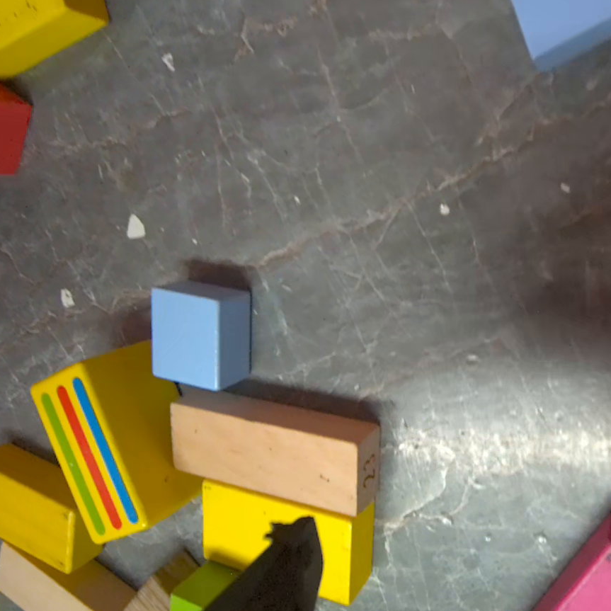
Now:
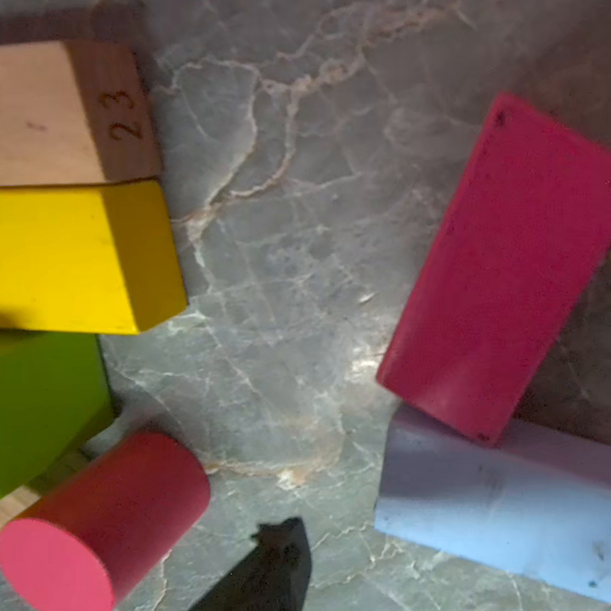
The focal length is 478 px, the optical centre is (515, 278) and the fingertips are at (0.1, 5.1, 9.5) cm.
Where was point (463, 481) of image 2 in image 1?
out of view
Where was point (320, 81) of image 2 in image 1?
[492, 471]
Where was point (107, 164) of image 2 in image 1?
[359, 505]
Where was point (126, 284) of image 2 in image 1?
[350, 576]
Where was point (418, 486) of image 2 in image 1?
out of view
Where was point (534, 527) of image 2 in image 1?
out of view
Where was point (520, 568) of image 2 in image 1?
out of view
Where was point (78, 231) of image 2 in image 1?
[331, 539]
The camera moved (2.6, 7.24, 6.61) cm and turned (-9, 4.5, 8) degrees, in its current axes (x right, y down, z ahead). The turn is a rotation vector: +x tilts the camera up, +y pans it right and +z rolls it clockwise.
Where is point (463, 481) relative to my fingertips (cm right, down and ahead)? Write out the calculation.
In image 1: out of view, so can't triangulate
Estimated depth ≈ 10.4 cm
Right of the camera ≈ -1.1 cm
Down from the camera ≈ 4.1 cm
Offset = (right, down, depth) − fingertips = (-1.1, 4.1, 10.4) − (0.1, 5.1, 9.5) = (-1.2, -1.0, 0.9) cm
Between the fingers? maybe
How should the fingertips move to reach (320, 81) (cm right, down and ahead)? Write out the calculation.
In image 1: (492, 471)
Lens distortion: small, but non-square pixels can throw off triangulation
Estimated depth ≈ 9.7 cm
Right of the camera ≈ -4.0 cm
Down from the camera ≈ -3.7 cm
Offset = (right, down, depth) − fingertips = (-4.0, -3.7, 9.7) − (0.1, 5.1, 9.5) = (-4.1, -8.8, 0.2) cm
Between the fingers? no
